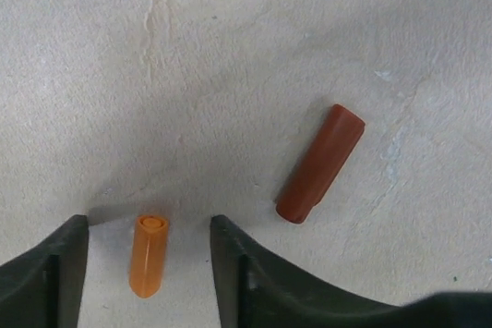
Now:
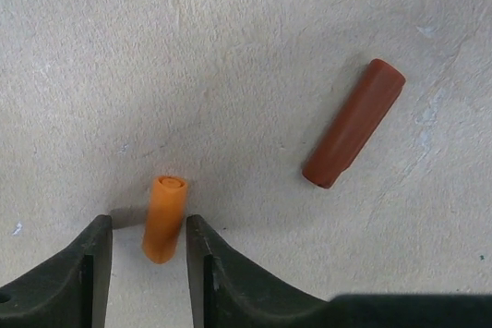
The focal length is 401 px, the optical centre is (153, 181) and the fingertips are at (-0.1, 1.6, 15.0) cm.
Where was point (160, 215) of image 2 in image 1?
[143, 253]
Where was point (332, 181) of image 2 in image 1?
[305, 216]
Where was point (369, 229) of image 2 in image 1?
[345, 257]
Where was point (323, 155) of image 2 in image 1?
[294, 193]
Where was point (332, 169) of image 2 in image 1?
[304, 205]
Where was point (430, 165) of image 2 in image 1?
[398, 196]
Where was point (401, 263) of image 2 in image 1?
[378, 287]
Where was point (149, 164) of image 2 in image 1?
[131, 205]
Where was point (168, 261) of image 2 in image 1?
[154, 294]
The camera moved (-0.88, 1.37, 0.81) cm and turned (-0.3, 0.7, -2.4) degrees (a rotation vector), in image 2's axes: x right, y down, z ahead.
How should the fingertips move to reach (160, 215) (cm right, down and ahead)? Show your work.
Match in image 1: (143, 253)
Lens distortion: small
With the camera's turn undone = (143, 253) rotated by (0.3, -0.7, 2.4) degrees = (135, 250)
Shift in y = 250 - 215 = 35 px
Pixels from centre = 250 - 181 = 69 px
Depth = (focal length * move down - pixels from centre * move ahead) / shift = (401 * 1.37 - 69 * 0.81) / 35 = (549.37 - 55.89) / 35 = 493.48 / 35 = 14.1 cm
Right of the camera = (x - centre x) * depth / focal length = (160 - 153) * 14.1 / 401 = 0.2 cm
Down from the camera = (y - centre y) * depth / focal length = (215 - 181) * 14.1 / 401 = 1.2 cm
Offset = (right, down, depth) - fingertips = (0.2, 1.2, 14.1) - (-0.1, 1.6, 15.0) = (0.3, -0.4, -0.9) cm
Between the fingers? yes
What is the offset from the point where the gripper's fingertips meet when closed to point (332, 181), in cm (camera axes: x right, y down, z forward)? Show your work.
Match in image 1: (305, 216)
Lens distortion: small
With the camera's turn undone = (305, 216) rotated by (0.3, -0.7, 2.4) degrees = (298, 220)
Shift in y = 220 - 181 = 39 px
Pixels from centre = 220 - 181 = 39 px
Depth = (focal length * move down - pixels from centre * move ahead) / shift = (401 * 1.37 - 39 * 0.81) / 39 = (549.37 - 31.59) / 39 = 517.78 / 39 = 13.3 cm
Right of the camera = (x - centre x) * depth / focal length = (332 - 153) * 13.3 / 401 = 5.9 cm
Down from the camera = (y - centre y) * depth / focal length = (181 - 181) * 13.3 / 401 = 0.0 cm
Offset = (right, down, depth) - fingertips = (5.9, 0.0, 13.3) - (-0.1, 1.6, 15.0) = (6.0, -1.6, -1.7) cm
Between the fingers? no
